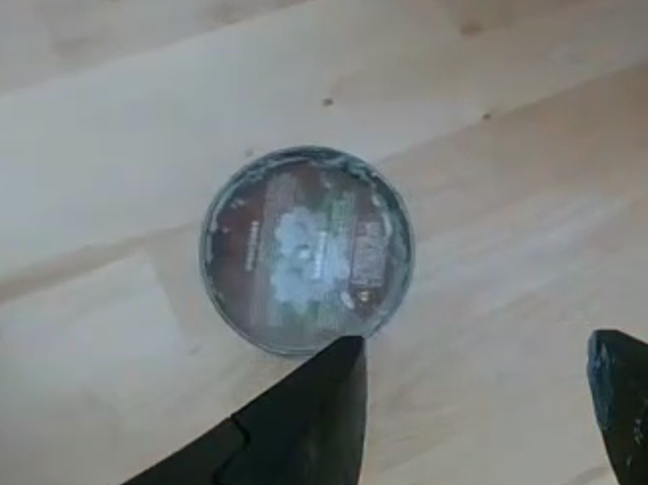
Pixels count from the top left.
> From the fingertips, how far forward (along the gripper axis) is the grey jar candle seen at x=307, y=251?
122 mm.
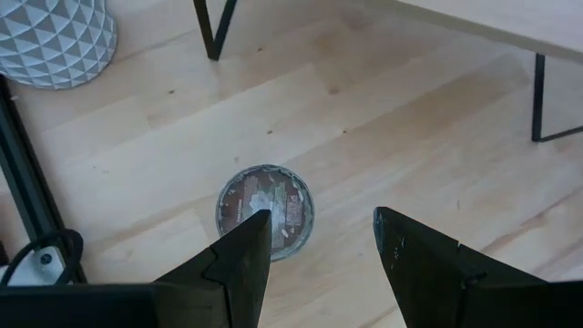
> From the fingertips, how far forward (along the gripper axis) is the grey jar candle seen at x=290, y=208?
111 mm.
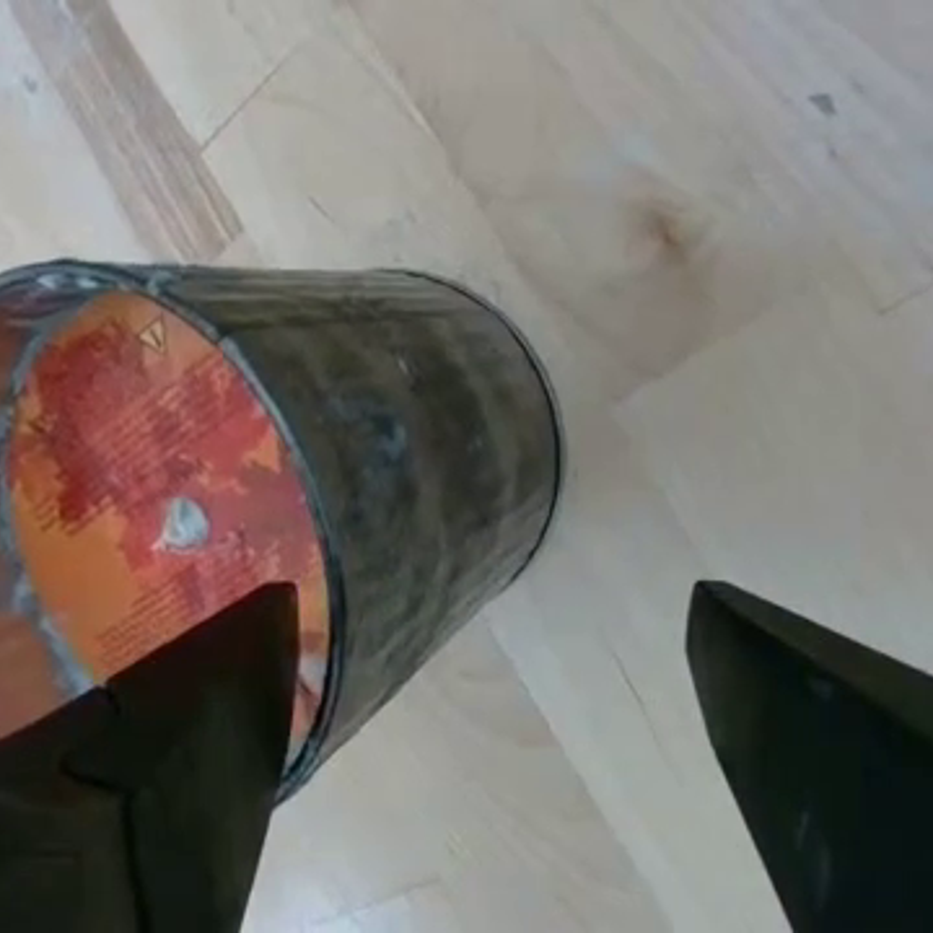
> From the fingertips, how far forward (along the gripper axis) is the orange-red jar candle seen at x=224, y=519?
12 mm.
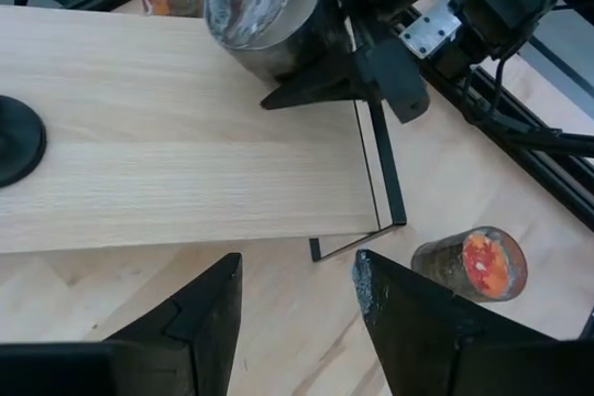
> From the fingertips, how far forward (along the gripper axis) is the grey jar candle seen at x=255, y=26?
147 mm.
